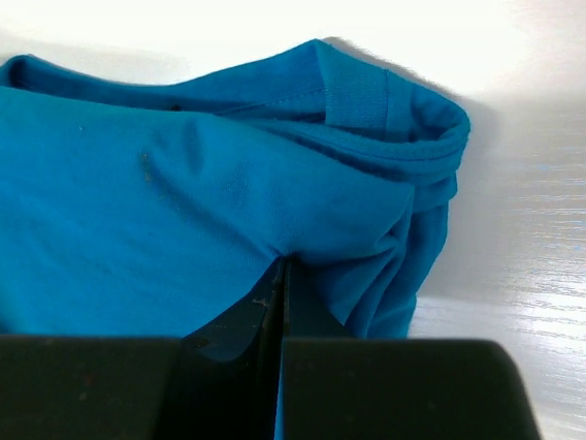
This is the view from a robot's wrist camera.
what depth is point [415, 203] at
12.2 centimetres
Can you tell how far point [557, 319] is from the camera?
12.7 centimetres
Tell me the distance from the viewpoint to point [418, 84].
11.7 centimetres
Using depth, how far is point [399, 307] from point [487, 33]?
8.7 centimetres
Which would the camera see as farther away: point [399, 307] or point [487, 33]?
point [399, 307]
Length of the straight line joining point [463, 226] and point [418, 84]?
4.7 centimetres
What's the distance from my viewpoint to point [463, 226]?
12.8 centimetres
